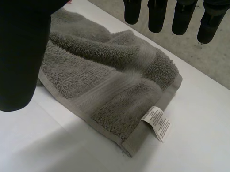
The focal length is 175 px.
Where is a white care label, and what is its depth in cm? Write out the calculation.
Position in the image: (157, 123)
Endpoints: (148, 111), (167, 133)
Size in pixels = √((167 - 148)² + (133 - 111)²) = 29 px
Actual size ≈ 4.0 cm
Distance = focal length × actual size / size in pixels = 175 × 4.0 / 29 = 24.1 cm
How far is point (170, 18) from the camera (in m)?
0.605
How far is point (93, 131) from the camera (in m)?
0.190
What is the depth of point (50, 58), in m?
0.217
